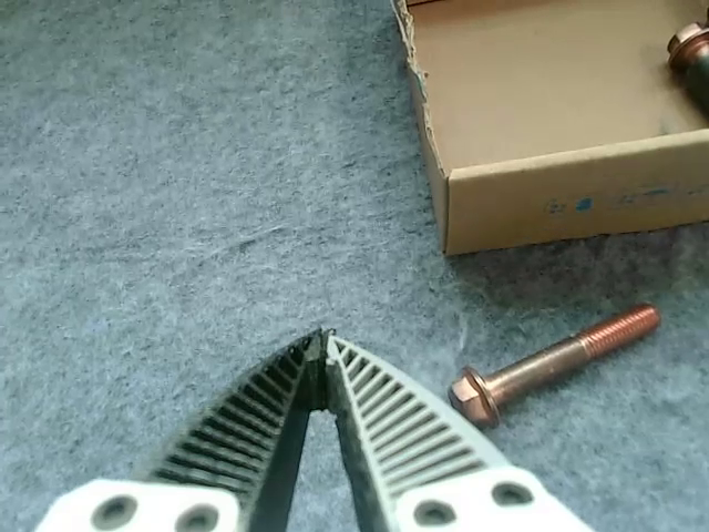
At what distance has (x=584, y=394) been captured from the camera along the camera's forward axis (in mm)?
164

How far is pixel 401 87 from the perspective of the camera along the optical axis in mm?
239

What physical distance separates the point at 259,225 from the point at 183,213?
3.8 cm

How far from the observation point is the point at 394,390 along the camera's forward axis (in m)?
0.11

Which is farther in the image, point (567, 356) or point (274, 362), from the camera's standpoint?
point (567, 356)

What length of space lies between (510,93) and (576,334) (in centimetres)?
11.1

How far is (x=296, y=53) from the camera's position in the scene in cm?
26.1

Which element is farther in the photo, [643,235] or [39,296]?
[39,296]

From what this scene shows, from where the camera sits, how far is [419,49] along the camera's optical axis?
24.0 centimetres

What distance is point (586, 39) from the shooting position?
0.739ft

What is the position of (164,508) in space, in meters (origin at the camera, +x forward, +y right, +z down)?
(0.072, -0.027, 0.035)

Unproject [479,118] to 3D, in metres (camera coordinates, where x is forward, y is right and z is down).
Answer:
(0.217, 0.054, -0.064)

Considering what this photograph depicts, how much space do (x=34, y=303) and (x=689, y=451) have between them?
0.26 meters

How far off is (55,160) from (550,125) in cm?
24.0

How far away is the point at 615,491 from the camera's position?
0.15 m

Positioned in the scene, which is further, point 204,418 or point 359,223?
point 359,223

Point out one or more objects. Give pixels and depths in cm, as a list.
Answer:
- loose bolt [559, 364]: 16.2 cm

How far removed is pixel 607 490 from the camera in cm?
15.1
